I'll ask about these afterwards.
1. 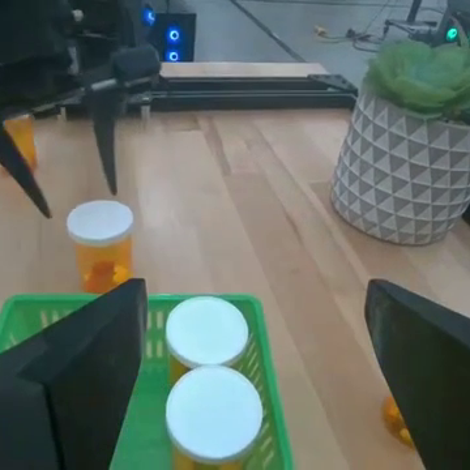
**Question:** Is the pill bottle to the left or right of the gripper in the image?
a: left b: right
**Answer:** a: left

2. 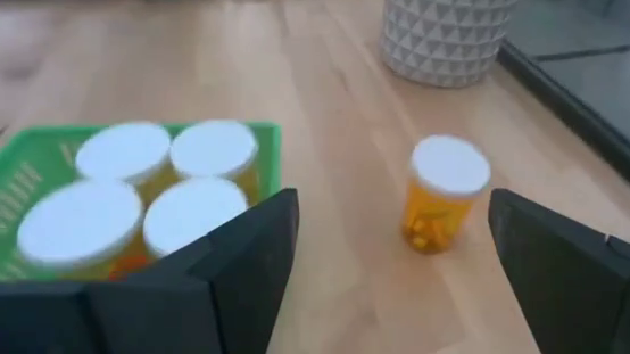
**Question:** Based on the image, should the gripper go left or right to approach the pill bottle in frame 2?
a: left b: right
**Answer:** b: right

